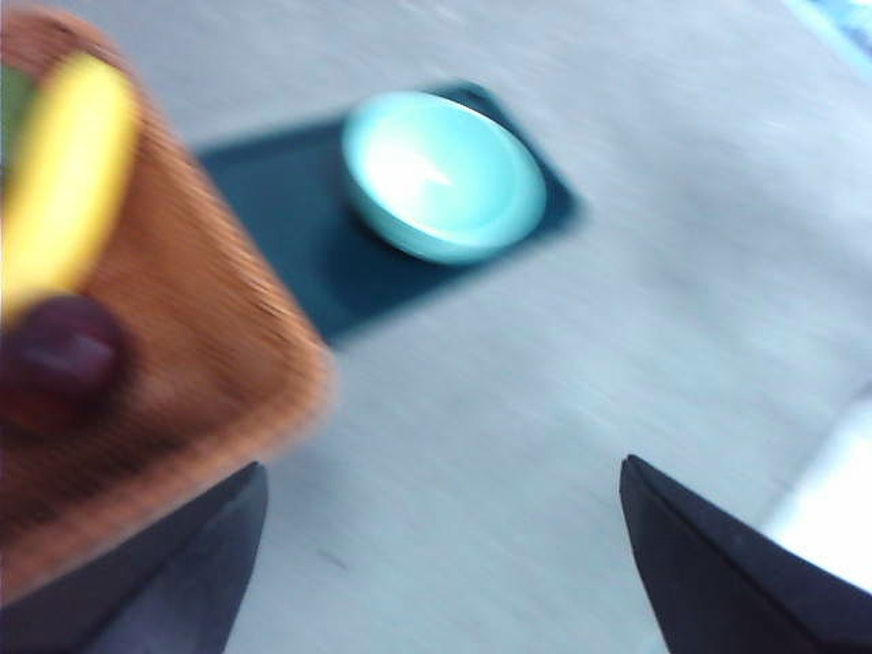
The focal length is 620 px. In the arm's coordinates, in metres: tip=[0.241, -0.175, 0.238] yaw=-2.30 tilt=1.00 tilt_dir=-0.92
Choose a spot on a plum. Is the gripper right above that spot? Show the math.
Plum: at (59, 360)
Going straight down, the gripper lands at: (321, 645)
Gap right in the picture: about -0.125 m
Gap up in the picture: about 0.088 m
Picture right, in the arm's axes = (cos(yaw), sin(yaw)) = (cos(-2.30), sin(-2.30)) = (-0.666, -0.746)
Picture up, in the arm's axes = (-sin(yaw), cos(yaw)) = (0.746, -0.666)
Move = gap right * picture right + gap up * picture up = -0.125 * (-0.666, -0.746) + 0.088 * (0.746, -0.666) = (0.149, 0.035) m
New position = tip + move = (0.241, -0.175) + (0.149, 0.035) = (0.390, -0.140) m
Distance to move = sqrt(0.149^2 + 0.035^2) = 0.153 m
Lined up (within 0.02 m)? 0.153 >= 0.02, so no
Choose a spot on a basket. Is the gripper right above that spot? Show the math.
Basket: at (165, 395)
Going straight down, the gripper lands at: (321, 645)
Gap right in the picture: about -0.094 m
Gap up in the picture: about 0.109 m
Picture right, in the arm's axes = (cos(yaw), sin(yaw)) = (cos(-2.30), sin(-2.30)) = (-0.666, -0.746)
Picture up, in the arm's axes = (-sin(yaw), cos(yaw)) = (0.746, -0.666)
Move = gap right * picture right + gap up * picture up = -0.094 * (-0.666, -0.746) + 0.109 * (0.746, -0.666) = (0.144, -0.002) m
New position = tip + move = (0.241, -0.175) + (0.144, -0.002) = (0.385, -0.177) m
Distance to move = sqrt(0.144^2 + (-0.002)^2) = 0.144 m
Lined up (within 0.02 m)? 0.144 >= 0.02, so no
